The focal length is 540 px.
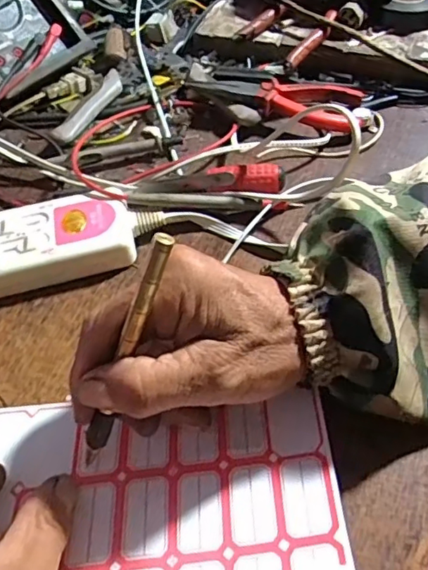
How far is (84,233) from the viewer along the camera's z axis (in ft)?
1.170

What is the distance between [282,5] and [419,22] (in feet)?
0.426

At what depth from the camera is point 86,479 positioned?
27.6 cm

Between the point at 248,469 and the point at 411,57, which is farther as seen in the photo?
the point at 411,57

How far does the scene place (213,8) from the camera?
53.1 centimetres

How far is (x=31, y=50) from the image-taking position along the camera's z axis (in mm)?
466

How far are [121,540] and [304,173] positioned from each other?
0.274 m

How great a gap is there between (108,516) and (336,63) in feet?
1.324

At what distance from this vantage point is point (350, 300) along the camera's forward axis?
25.0 centimetres

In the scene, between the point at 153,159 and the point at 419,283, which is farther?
the point at 153,159

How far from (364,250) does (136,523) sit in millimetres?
163

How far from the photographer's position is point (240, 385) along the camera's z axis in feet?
0.792

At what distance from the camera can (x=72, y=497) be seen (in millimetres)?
265

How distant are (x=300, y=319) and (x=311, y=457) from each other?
2.65 inches

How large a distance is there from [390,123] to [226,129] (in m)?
0.142

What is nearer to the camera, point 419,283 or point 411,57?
point 419,283

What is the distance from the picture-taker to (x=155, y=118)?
1.527ft

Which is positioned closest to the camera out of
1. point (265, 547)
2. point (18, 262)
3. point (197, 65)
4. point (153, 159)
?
point (265, 547)

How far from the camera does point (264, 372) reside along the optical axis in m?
0.247

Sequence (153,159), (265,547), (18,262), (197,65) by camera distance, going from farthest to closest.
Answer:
1. (197,65)
2. (153,159)
3. (18,262)
4. (265,547)

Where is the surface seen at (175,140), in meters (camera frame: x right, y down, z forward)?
(-0.031, -0.118, 0.433)

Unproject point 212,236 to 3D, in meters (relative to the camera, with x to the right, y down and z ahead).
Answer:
(-0.001, -0.035, 0.378)

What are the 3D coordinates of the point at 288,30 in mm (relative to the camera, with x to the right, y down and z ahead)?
(72, -248, 496)
